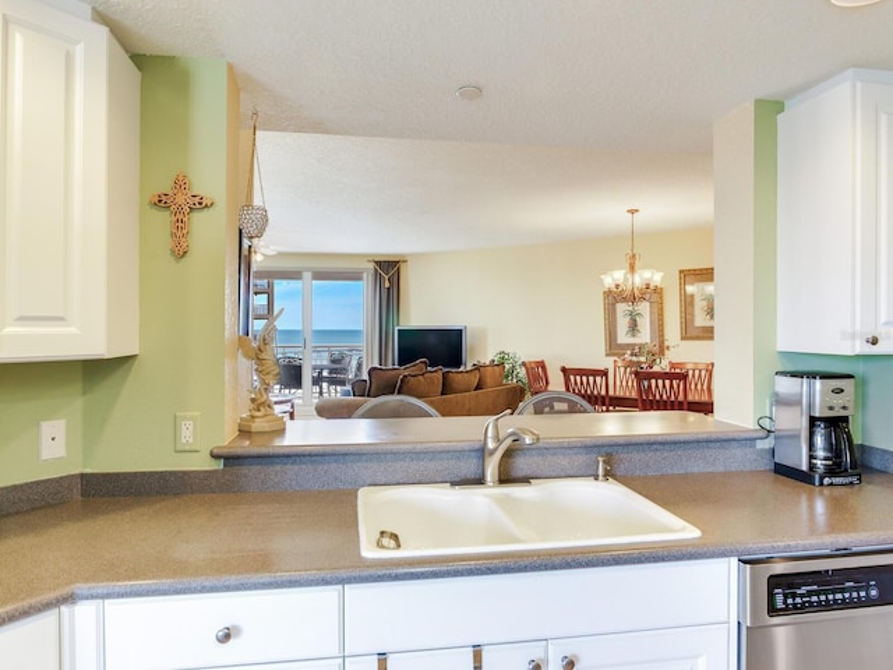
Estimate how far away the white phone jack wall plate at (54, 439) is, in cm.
153.7
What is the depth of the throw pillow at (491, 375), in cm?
474.2
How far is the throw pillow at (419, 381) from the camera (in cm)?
413.3
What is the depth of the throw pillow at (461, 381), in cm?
436.7
